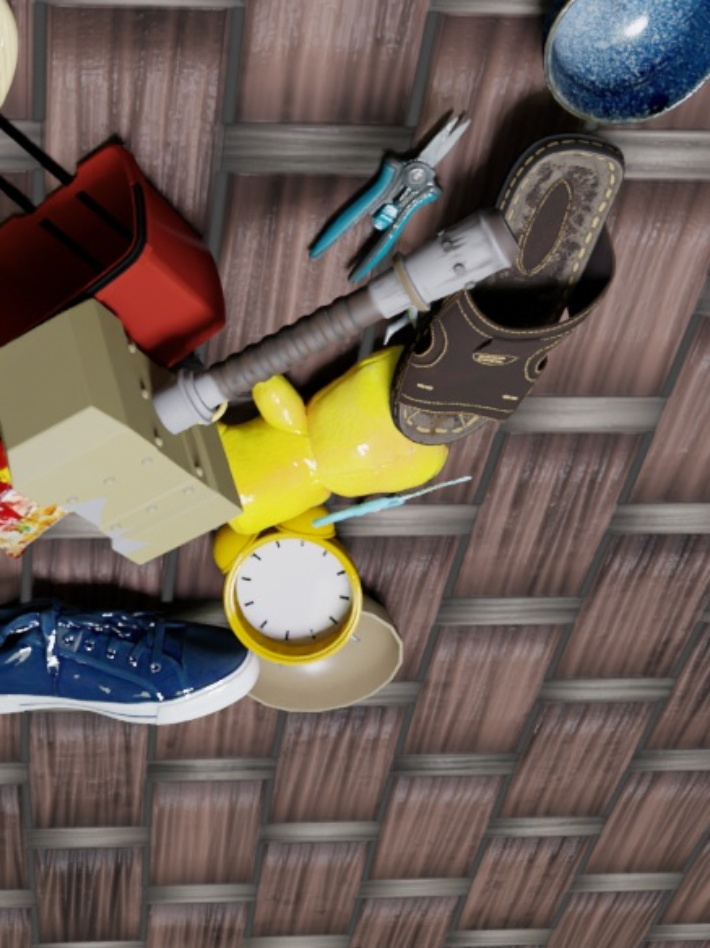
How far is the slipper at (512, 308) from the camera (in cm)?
101.7
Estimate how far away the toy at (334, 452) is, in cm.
114.7
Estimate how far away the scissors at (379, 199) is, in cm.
103.9
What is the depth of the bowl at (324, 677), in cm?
134.0
